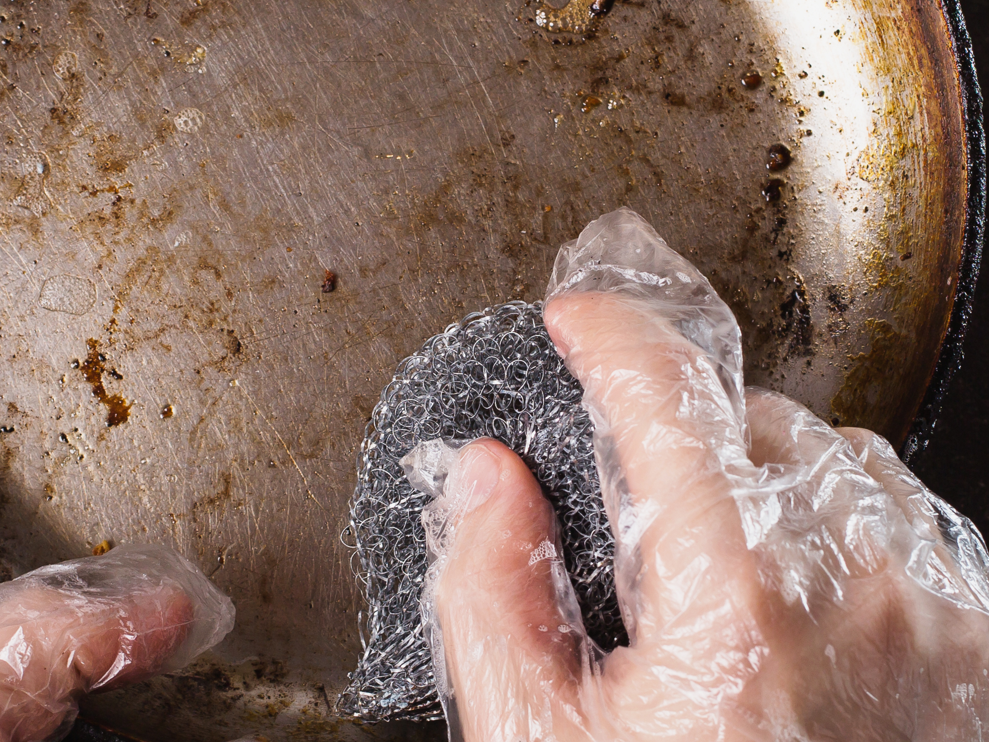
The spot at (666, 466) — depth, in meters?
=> 0.316
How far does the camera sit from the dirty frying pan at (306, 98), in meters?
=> 0.376
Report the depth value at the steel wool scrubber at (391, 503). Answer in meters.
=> 0.341
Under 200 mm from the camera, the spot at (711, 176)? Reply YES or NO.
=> NO
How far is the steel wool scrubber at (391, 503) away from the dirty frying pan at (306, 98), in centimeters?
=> 9.6
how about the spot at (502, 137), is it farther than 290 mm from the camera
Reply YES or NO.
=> YES
